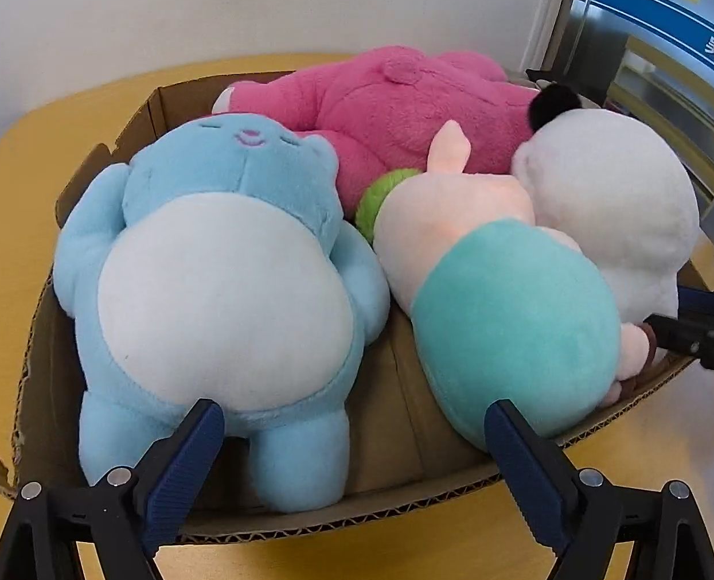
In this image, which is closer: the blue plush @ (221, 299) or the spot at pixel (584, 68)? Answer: The blue plush @ (221, 299).
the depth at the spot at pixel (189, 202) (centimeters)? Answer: 11.5 centimeters.
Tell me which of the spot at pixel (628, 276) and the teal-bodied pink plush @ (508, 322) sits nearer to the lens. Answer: The teal-bodied pink plush @ (508, 322).
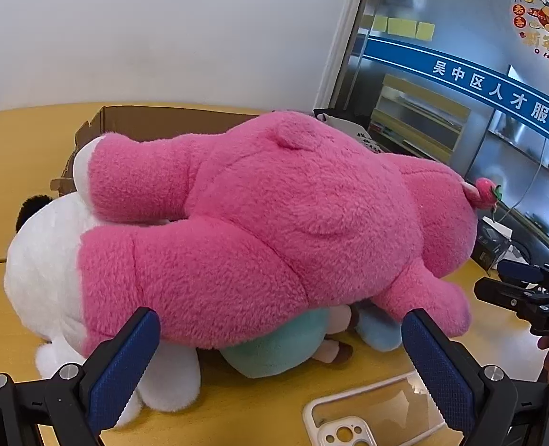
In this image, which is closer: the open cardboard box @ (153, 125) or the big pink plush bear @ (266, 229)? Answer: The big pink plush bear.
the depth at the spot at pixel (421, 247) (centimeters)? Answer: 21.4 centimeters.
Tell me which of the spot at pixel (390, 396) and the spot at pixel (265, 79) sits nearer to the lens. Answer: The spot at pixel (390, 396).
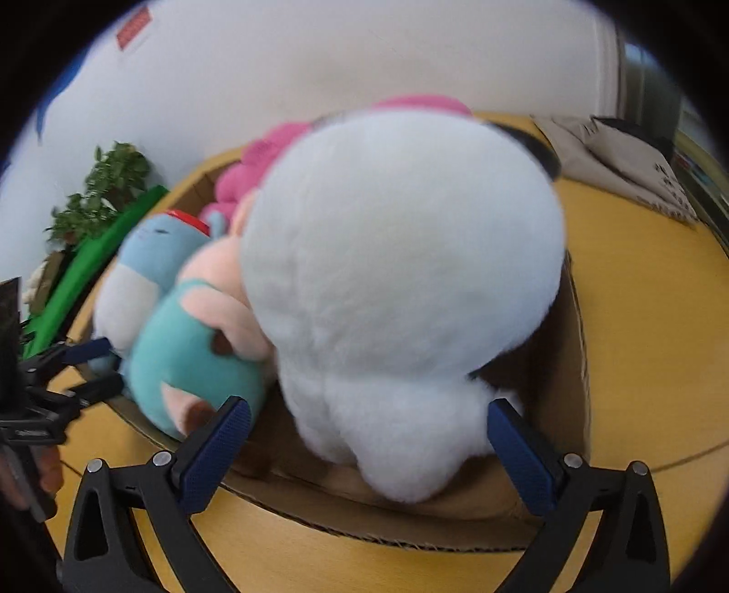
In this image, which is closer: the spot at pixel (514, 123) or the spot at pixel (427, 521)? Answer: The spot at pixel (427, 521).
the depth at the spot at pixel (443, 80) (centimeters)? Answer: 50.9 centimeters.
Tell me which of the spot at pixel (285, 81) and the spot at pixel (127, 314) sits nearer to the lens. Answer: The spot at pixel (127, 314).
